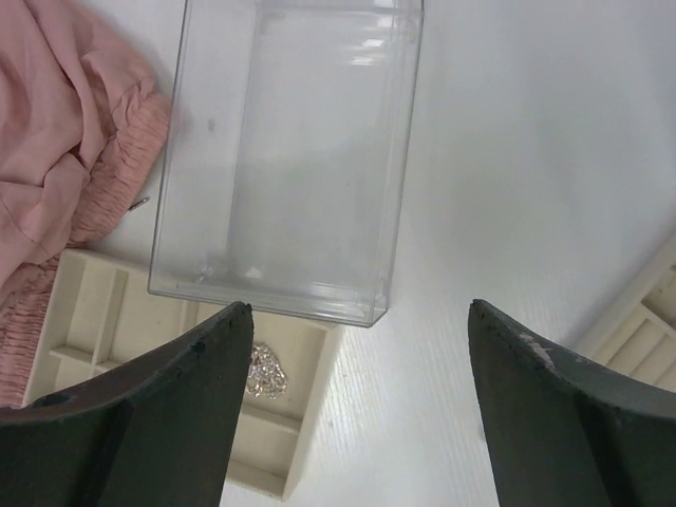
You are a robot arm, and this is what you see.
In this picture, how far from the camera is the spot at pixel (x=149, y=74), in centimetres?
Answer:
36.9 cm.
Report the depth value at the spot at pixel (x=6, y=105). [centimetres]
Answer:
35.6 cm.
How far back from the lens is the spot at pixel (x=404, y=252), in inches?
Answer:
13.5 in.
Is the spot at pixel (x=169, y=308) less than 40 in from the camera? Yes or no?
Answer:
Yes.
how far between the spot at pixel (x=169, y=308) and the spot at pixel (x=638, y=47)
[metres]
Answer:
0.409 m.
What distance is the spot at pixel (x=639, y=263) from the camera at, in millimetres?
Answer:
311 mm.
